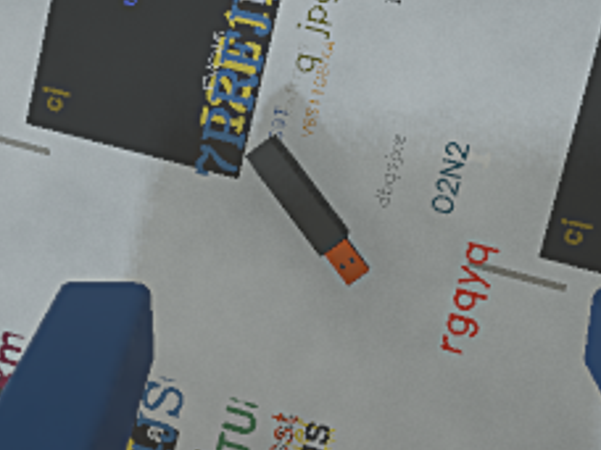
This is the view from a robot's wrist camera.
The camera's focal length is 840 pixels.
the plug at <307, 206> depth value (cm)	25
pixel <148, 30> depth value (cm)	26
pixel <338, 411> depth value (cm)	27
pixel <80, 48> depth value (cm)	26
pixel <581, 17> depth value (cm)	24
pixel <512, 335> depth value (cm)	26
